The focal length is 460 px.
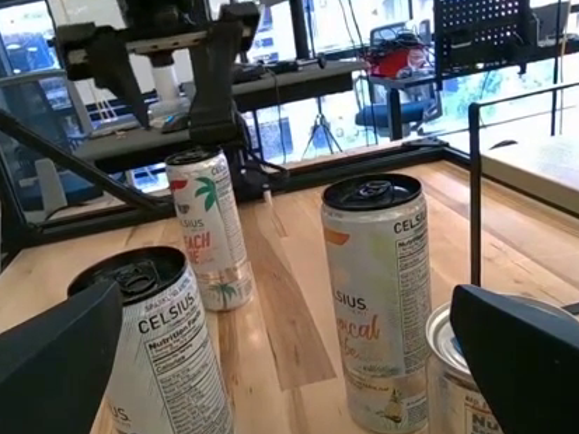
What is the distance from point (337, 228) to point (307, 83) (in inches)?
38.82

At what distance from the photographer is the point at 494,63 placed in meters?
2.44

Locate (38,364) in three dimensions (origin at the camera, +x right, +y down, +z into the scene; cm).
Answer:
(-3.9, 2.3, 6.7)

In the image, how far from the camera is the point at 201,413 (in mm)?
207

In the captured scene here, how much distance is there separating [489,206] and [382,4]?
10.661 feet

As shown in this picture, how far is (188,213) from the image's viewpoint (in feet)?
1.36

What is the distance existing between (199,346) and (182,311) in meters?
0.02

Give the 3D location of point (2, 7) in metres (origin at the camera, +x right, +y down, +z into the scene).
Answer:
(-2.158, -1.574, 3.244)

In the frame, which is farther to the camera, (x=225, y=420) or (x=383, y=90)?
(x=383, y=90)

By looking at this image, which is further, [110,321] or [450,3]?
[450,3]

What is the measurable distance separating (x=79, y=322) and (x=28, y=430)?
20 millimetres

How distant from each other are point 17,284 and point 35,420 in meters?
0.63

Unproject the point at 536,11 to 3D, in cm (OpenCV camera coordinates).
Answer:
(126.8, -106.2, 244.5)

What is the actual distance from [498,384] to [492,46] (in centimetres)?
266.7

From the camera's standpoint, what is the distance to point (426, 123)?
3.18 m

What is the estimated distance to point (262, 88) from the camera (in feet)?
3.81

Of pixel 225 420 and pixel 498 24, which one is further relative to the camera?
pixel 498 24

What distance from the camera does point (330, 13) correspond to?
3.38 m

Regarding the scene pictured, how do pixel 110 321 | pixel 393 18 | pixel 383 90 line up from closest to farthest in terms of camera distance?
1. pixel 110 321
2. pixel 383 90
3. pixel 393 18

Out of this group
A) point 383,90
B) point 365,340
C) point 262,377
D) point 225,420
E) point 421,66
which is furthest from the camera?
point 383,90

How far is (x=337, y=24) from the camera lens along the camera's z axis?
341.5 centimetres

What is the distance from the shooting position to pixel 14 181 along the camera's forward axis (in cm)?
70.9

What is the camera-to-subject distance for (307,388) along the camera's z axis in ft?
1.11
